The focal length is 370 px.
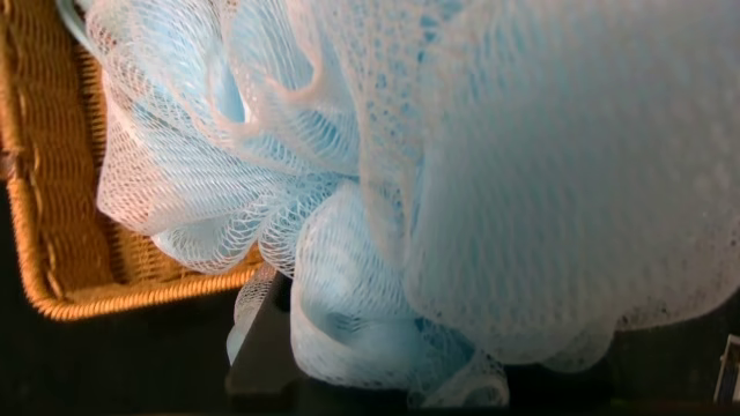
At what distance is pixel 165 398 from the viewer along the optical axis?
0.271m

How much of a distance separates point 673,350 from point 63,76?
1.611ft

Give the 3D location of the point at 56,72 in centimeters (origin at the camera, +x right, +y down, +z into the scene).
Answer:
(-21.2, -9.3, 25.6)

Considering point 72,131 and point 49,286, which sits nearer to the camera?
point 49,286

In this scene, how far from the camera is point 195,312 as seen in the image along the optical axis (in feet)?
0.915

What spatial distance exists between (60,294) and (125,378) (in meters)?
0.090

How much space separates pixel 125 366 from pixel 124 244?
0.091m

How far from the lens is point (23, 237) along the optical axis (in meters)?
0.217

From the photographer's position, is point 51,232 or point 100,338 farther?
point 100,338

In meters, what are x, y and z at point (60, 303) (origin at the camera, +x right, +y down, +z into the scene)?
(-0.176, 0.056, 0.215)

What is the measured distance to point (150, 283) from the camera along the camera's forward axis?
0.253m

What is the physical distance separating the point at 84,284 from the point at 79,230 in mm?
38

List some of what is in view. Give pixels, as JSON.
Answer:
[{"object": "pouf", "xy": [520, 173]}]

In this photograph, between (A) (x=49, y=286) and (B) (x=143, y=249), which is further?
(B) (x=143, y=249)

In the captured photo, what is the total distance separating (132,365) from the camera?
273mm

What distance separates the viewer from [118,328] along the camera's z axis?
0.276 m

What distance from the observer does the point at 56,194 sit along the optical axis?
0.783 feet

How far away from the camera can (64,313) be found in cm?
21.2
